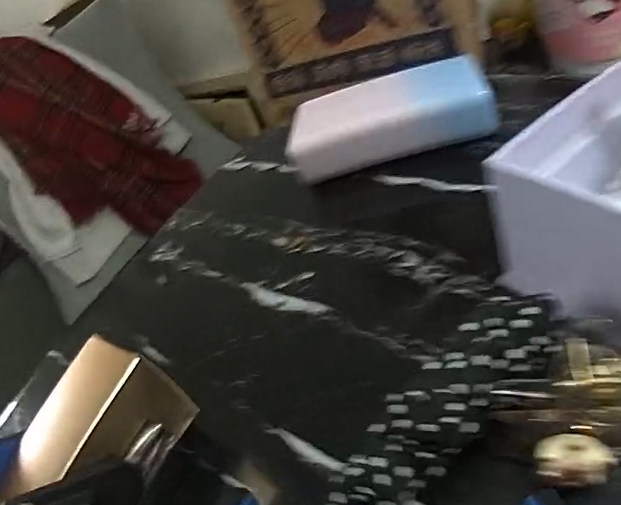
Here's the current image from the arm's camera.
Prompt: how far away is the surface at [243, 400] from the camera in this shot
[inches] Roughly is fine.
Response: The depth is 8in.

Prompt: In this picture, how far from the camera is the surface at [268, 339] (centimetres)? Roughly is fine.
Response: 23cm, roughly.

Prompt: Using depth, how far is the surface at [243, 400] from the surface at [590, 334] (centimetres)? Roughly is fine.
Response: It's about 14cm.

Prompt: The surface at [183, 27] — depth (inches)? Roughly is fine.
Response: 39in, roughly.

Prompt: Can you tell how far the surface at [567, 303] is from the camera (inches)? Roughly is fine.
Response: It's 7in away.

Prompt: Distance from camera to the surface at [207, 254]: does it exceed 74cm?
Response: nope

